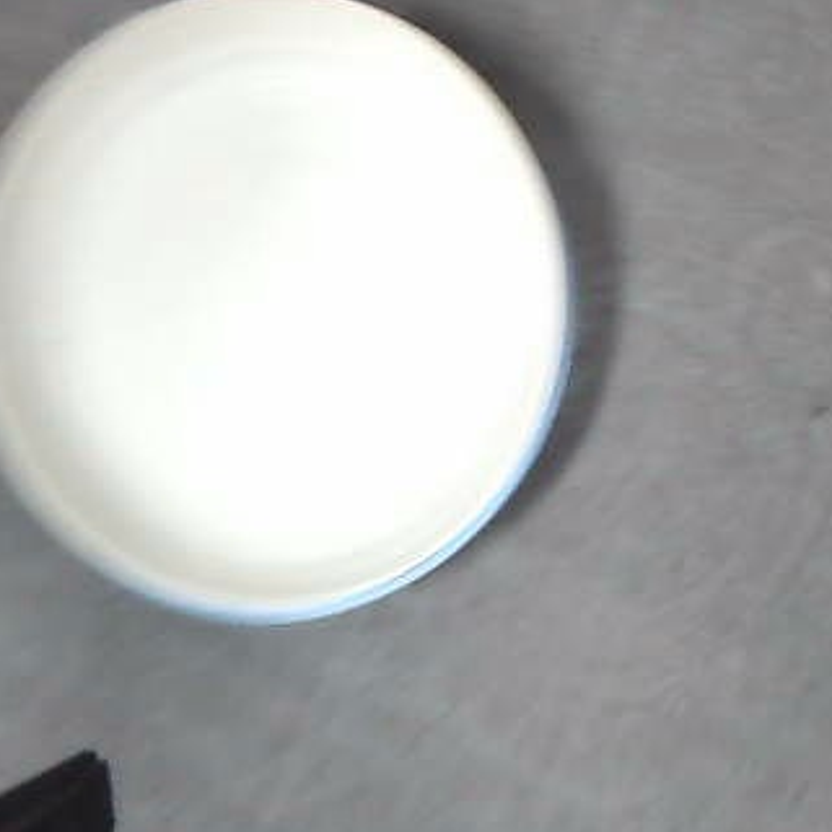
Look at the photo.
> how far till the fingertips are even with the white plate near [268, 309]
Approx. 29.9 cm.
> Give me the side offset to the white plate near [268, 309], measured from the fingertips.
9.4 cm to the left, roughly.
